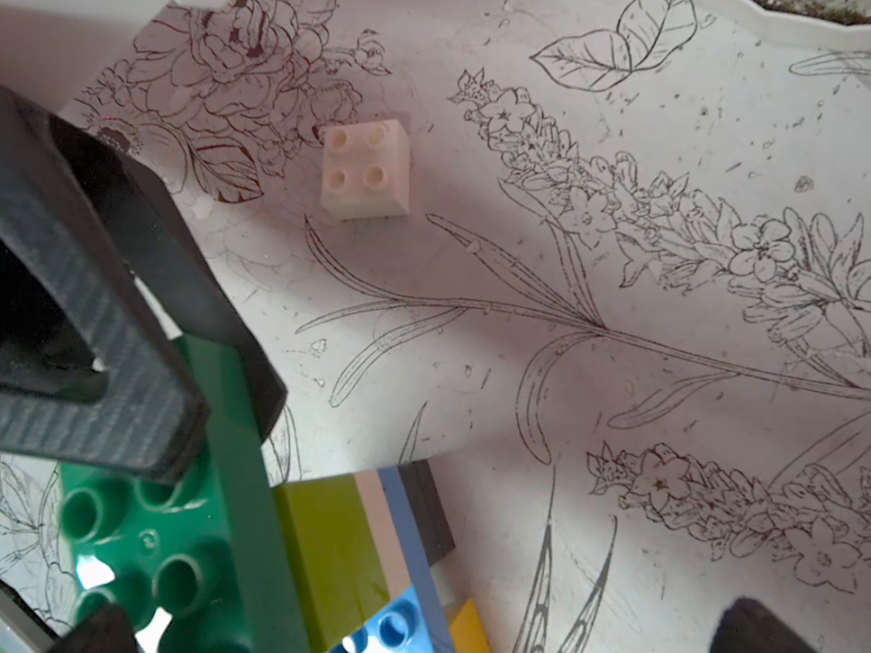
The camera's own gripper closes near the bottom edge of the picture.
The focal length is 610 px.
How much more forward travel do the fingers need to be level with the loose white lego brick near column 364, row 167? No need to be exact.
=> 0.18 metres
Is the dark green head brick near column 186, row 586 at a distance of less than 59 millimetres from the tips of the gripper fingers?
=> yep
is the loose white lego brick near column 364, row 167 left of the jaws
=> yep
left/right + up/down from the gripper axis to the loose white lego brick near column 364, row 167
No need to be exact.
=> 0.03 metres left, 0.02 metres up
